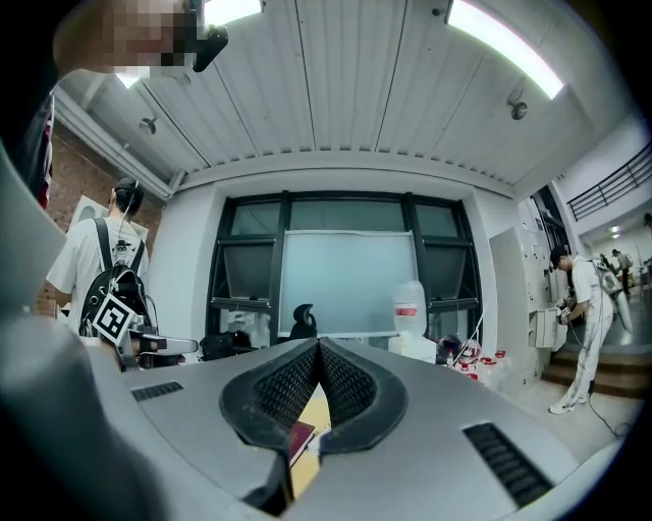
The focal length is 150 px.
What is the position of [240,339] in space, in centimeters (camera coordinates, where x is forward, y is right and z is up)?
(161.3, -97.4, -91.6)

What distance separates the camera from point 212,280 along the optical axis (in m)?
1.71

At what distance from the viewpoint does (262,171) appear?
5.469ft

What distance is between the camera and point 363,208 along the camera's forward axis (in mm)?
2016

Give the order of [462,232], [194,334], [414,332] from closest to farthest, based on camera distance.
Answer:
1. [414,332]
2. [194,334]
3. [462,232]

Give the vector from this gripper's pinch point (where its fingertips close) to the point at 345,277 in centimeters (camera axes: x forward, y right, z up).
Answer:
(163.3, 27.1, -11.3)

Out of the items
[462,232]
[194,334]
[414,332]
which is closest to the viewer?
[414,332]

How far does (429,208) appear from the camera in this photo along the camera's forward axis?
198.3 centimetres

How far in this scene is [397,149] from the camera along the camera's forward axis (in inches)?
59.33

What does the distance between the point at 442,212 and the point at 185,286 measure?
11.937ft

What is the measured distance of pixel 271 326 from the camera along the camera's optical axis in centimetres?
156.6

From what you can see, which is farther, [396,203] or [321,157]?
[396,203]

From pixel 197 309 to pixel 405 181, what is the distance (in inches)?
116.97

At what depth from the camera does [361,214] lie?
6.559 ft

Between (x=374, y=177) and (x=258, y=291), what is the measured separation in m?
2.03

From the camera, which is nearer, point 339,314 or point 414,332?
point 414,332

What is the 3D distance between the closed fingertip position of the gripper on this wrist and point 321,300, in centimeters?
163.1

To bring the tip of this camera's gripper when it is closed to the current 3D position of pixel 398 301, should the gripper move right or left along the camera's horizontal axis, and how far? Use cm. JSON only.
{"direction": "right", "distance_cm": 62.2}

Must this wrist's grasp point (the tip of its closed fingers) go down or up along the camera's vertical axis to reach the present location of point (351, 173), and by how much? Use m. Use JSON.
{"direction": "up", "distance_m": 1.102}

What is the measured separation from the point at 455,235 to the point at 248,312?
3.13m

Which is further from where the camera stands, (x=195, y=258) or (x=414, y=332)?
(x=195, y=258)

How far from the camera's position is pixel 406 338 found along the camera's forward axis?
986mm

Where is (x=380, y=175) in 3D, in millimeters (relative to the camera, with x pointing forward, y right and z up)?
(1640, 691, 1044)

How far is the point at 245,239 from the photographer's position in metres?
1.80

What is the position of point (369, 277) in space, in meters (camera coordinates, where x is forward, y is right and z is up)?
(1.727, 0.535, -0.167)

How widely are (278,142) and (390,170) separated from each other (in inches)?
54.17

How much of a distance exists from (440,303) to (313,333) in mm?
1537
